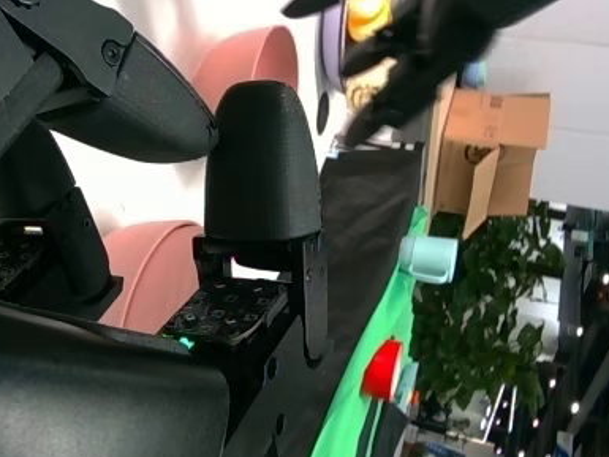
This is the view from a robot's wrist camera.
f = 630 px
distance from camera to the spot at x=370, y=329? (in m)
0.996 m

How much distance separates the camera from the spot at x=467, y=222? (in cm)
208.6 cm

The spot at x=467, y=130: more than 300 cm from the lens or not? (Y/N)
N

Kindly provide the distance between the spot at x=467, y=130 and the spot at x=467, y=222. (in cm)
29.8 cm

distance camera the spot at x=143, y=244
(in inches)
13.5 in

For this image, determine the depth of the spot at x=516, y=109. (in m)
2.033 m

